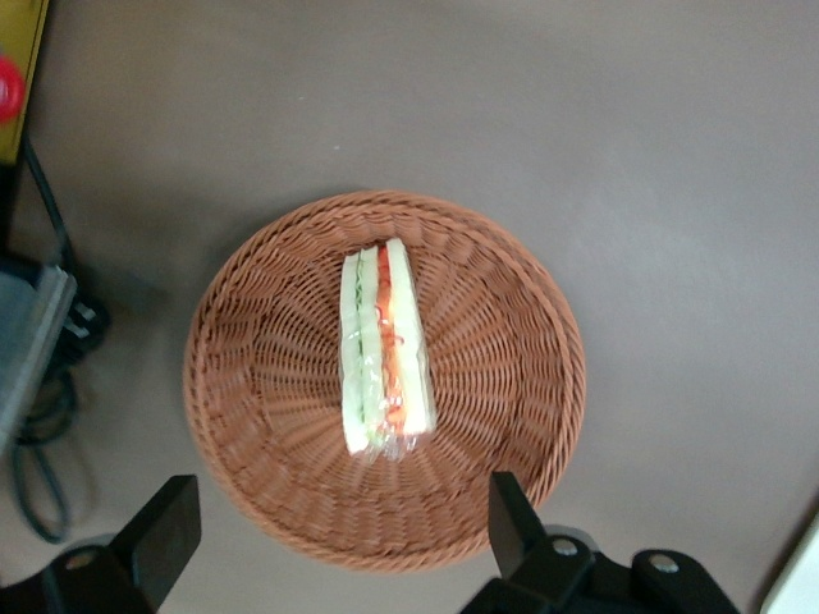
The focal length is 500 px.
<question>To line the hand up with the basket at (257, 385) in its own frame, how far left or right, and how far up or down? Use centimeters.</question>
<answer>Shift 11.4 cm to the left and 4.7 cm down.</answer>
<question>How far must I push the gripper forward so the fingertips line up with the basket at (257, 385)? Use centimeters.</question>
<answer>That'd be 23.9 cm.</answer>
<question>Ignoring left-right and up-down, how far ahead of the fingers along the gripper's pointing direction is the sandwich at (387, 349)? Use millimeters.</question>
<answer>Approx. 149 mm.</answer>
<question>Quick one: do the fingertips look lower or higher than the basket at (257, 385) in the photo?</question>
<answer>In the photo, the fingertips appear lower than the basket at (257, 385).</answer>
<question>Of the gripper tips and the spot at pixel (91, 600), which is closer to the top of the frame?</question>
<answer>The gripper tips are closer to the top edge than the spot at pixel (91, 600).</answer>
